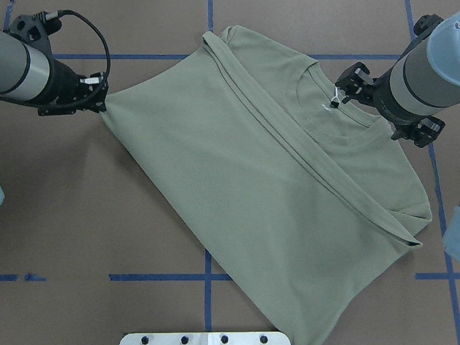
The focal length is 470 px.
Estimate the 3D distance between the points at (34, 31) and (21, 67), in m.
0.114
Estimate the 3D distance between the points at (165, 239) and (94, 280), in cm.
13.0
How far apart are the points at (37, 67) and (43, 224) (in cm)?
31.8
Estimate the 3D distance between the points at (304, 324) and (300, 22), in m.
0.544
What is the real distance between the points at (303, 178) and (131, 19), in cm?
45.6
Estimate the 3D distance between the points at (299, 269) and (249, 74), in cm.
35.7
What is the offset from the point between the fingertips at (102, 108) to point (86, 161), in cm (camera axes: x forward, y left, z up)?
1.8, 3.3, -9.4
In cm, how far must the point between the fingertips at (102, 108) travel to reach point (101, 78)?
10.7
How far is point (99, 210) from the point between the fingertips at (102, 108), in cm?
17.4
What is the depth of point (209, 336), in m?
0.707
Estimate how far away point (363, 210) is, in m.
0.783
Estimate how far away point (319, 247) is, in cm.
76.5
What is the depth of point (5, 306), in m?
0.739
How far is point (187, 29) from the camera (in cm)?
92.5
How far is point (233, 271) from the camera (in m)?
0.748
